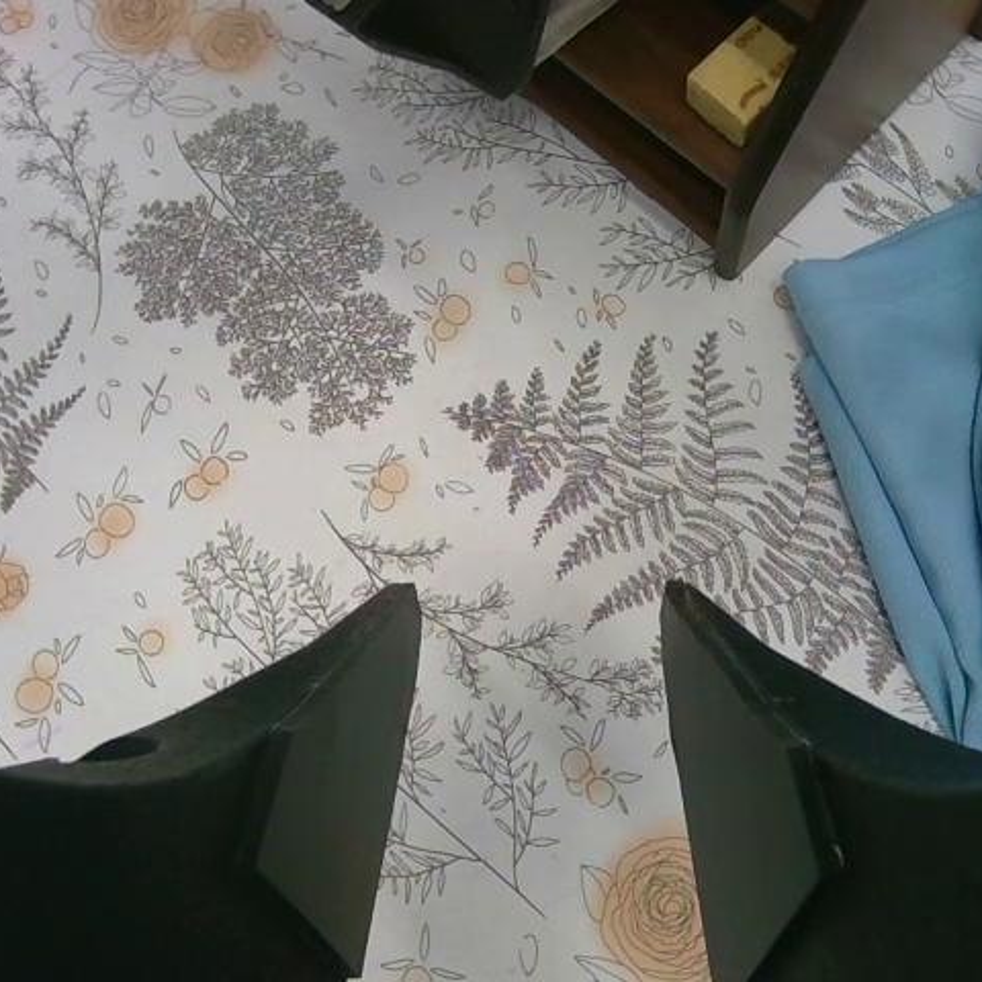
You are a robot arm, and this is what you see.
From the camera's view, which side of the gripper, left or right, is opposite the side the tiny tan block seen at (733, 82) is on? left
Seen from the wrist camera, if the arm fetches the tiny tan block seen at (733, 82) and brings it back to the gripper's starting point, is the trip back a move to the left? yes
